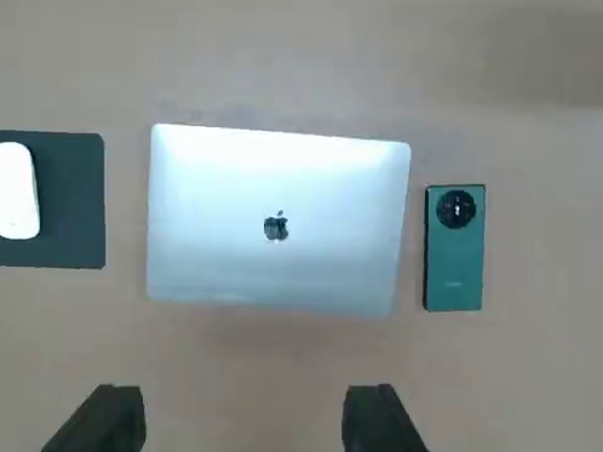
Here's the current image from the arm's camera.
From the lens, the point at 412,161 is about 22.6 in away.
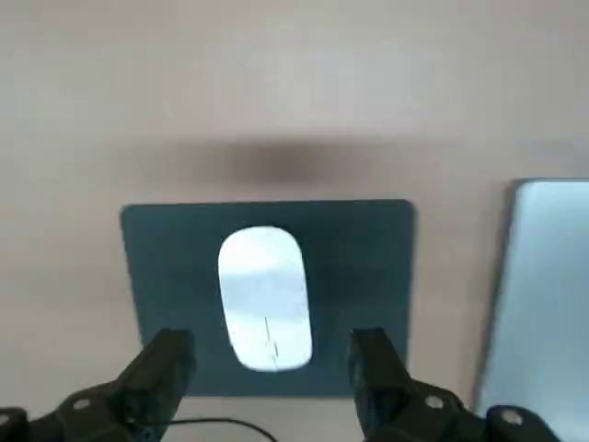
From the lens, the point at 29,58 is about 8.7 in away.
